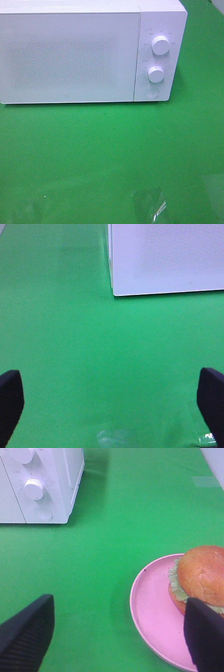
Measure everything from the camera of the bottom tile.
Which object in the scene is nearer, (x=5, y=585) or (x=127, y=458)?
(x=5, y=585)

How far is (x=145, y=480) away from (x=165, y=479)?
5.9cm

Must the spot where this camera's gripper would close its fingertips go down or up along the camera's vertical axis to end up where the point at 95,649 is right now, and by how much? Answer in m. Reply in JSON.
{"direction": "down", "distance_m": 0.106}

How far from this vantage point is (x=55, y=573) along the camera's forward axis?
1.475 ft

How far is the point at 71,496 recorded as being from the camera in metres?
0.537

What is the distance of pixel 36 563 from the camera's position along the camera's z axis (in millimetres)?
468

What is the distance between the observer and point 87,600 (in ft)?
1.334

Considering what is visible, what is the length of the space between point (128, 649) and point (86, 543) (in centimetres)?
23.9

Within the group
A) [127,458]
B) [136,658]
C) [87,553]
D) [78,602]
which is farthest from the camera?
[127,458]

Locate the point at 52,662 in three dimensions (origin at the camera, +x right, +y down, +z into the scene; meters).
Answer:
(-0.085, 0.145, 0.344)

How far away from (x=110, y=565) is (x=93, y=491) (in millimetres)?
266

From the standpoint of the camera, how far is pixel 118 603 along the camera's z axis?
40.2 centimetres

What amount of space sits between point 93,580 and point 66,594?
53mm

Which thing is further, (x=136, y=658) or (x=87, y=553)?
(x=87, y=553)

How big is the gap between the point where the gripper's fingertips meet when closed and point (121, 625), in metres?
0.266

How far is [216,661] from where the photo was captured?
0.293 ft

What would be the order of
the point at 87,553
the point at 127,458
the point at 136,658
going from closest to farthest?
the point at 136,658, the point at 87,553, the point at 127,458

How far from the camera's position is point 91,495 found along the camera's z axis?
616 mm

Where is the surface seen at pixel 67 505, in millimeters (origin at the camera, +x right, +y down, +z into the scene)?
(-96, -118, 508)

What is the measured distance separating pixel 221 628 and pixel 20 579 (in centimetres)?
41.2

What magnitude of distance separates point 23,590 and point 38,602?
348 millimetres

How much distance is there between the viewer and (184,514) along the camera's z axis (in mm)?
551

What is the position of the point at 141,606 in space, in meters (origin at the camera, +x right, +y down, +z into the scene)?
(0.049, 0.077, 0.390)

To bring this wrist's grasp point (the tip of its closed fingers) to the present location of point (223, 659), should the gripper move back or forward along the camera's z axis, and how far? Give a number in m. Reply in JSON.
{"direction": "back", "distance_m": 0.037}

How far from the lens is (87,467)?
715mm

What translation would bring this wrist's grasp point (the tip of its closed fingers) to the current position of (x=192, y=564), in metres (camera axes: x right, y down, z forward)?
(0.111, -0.021, 0.211)
